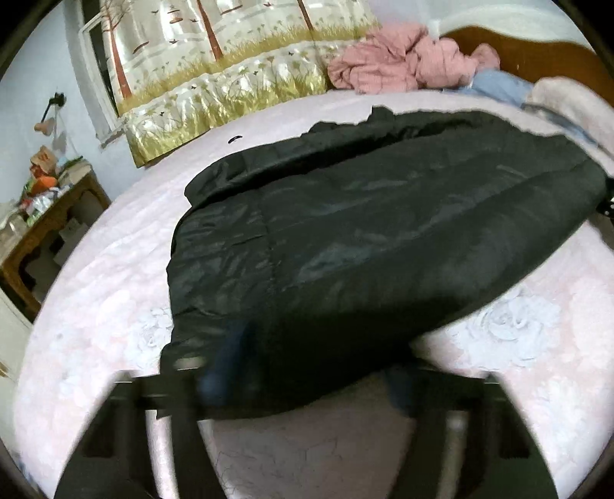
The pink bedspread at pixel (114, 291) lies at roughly 23 cm from the camera.
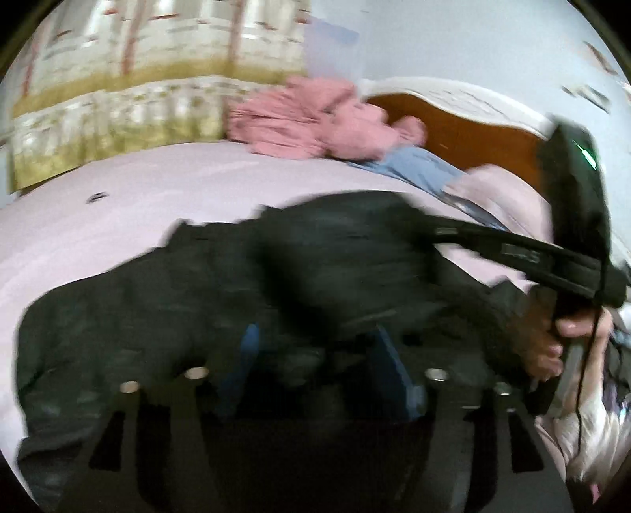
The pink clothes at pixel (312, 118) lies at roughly 88 cm from the camera.
